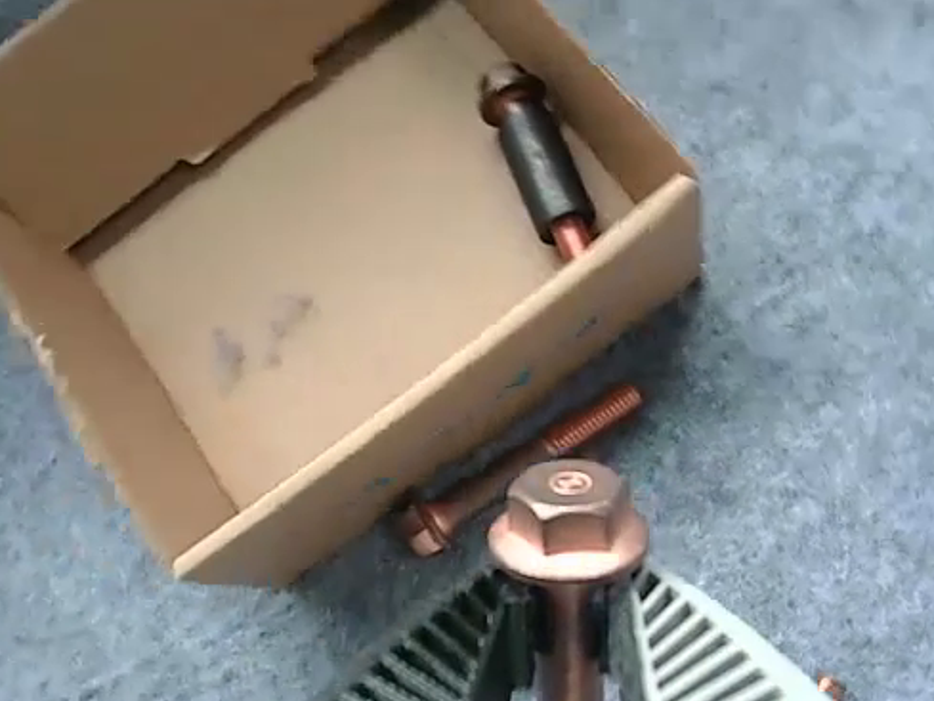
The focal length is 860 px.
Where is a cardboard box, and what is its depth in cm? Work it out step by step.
Location: (455, 417)
Edge pixels: (52, 377), (556, 21)
Size in pixels = √((556 − 52)² + (377 − 21)²) = 617 px
Actual size ≈ 15.3 cm
Distance from the camera = focal length × actual size ÷ size in pixels = 860 × 15.3 ÷ 617 = 21.3 cm
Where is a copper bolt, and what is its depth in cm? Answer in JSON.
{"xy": [568, 522], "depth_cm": 11.2}
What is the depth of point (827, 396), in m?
0.233
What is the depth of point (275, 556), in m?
0.219
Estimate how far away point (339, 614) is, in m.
0.242
